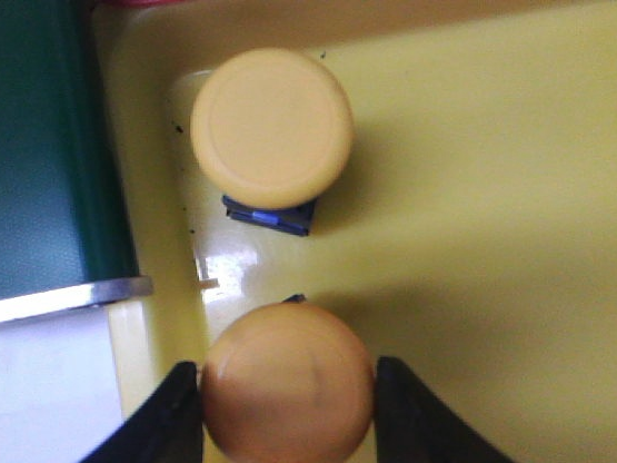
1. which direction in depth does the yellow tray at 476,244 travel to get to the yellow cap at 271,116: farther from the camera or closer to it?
Closer.
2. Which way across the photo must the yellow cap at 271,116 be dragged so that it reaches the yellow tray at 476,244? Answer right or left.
Right.
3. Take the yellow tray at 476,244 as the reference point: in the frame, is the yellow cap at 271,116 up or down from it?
Up.
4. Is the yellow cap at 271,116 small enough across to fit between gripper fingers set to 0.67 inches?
No.
